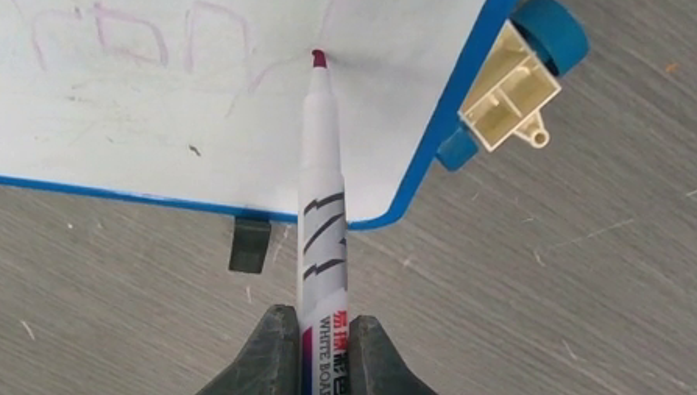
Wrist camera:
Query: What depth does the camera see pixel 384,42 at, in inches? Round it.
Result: Looks like 6 in.
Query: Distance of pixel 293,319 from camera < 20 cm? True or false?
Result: True
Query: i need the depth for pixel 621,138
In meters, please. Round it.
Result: Roughly 0.28 m from the viewpoint.
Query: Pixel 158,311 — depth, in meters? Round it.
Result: The camera is 0.28 m from pixel 158,311.
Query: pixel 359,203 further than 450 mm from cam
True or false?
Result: False
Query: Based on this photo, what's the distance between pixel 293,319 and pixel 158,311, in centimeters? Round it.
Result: That's roughly 17 cm.
